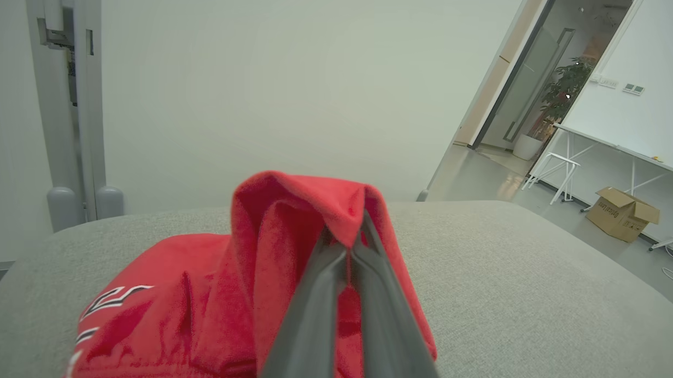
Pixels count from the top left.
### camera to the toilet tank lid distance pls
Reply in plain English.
The camera can't see the toilet tank lid from here.

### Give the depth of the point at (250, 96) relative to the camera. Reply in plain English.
About 53.2 cm.

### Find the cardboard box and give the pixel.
(620, 213)

